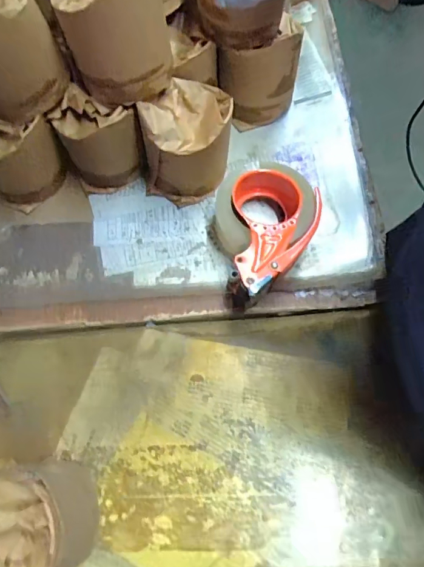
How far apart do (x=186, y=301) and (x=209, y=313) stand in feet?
0.105

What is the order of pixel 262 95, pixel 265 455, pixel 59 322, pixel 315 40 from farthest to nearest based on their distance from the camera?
pixel 315 40 > pixel 262 95 > pixel 59 322 > pixel 265 455

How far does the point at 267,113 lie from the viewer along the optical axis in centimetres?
57.2

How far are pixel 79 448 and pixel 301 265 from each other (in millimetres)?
326

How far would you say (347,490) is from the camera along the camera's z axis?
16.84 inches

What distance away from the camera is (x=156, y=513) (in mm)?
420

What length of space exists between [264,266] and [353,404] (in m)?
0.178

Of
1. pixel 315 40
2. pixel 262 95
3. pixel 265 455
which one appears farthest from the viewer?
pixel 315 40

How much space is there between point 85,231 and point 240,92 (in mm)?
270

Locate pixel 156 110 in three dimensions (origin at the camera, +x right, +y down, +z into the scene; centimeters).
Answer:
(-6.1, -19.0, 45.8)

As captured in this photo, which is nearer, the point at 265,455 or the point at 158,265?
the point at 265,455

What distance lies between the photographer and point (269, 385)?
0.464m

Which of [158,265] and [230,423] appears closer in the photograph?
[230,423]

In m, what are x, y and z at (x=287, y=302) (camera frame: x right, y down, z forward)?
(0.090, 0.023, 0.496)

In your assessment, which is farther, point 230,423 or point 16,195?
point 16,195

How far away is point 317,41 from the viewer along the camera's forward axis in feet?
2.122

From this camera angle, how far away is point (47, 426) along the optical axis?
0.455 metres

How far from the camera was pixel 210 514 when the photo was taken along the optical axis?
0.420 m

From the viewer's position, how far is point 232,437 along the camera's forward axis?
44.5 cm

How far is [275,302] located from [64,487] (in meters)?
0.301

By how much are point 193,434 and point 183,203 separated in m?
0.281

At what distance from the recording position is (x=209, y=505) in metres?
0.423

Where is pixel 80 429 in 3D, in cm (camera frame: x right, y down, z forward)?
(-14.4, 15.9, 45.1)
